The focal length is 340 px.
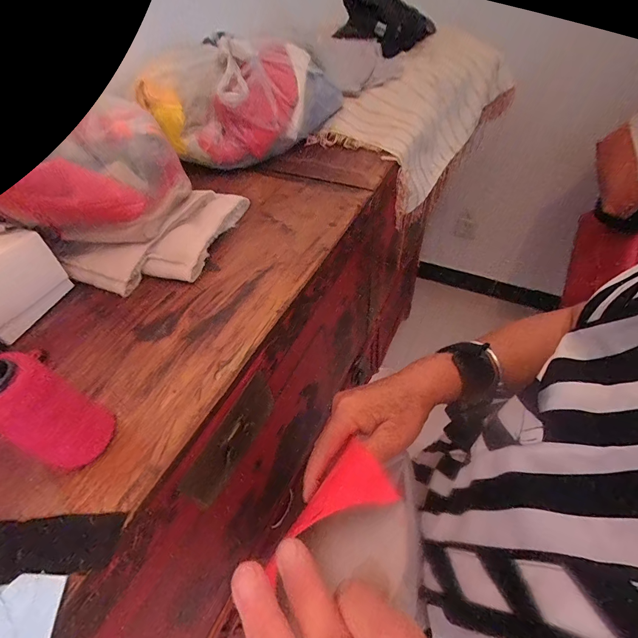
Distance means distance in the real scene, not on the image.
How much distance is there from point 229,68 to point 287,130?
118 millimetres

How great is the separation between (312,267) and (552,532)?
1.057 ft

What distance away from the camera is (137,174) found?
37.2 centimetres

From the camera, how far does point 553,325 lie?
34.4 centimetres

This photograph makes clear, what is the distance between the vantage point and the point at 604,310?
0.288 metres

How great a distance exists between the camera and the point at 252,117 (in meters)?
0.520

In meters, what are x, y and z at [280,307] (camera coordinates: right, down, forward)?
(-0.043, -0.012, 0.372)

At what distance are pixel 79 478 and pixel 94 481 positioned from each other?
0.043 feet

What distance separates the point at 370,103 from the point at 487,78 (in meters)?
0.251

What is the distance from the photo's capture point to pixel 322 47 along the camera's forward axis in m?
0.836

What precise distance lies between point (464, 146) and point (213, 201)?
675mm

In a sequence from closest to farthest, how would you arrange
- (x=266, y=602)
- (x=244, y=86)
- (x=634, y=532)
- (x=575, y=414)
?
(x=266, y=602)
(x=634, y=532)
(x=575, y=414)
(x=244, y=86)

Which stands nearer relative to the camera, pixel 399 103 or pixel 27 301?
pixel 27 301

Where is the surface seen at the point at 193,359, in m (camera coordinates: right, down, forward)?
(-0.124, 0.040, 0.336)

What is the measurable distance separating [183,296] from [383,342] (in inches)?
32.84

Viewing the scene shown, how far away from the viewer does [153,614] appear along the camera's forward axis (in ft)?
1.112

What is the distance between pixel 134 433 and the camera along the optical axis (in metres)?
0.292

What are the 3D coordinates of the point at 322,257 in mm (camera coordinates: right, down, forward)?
(4, -77, 425)

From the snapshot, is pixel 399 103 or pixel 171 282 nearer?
pixel 171 282

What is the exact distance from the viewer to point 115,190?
355mm

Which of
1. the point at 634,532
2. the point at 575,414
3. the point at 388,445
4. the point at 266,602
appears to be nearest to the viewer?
the point at 266,602

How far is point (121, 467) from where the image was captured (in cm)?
27.5

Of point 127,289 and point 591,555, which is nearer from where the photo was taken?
point 591,555
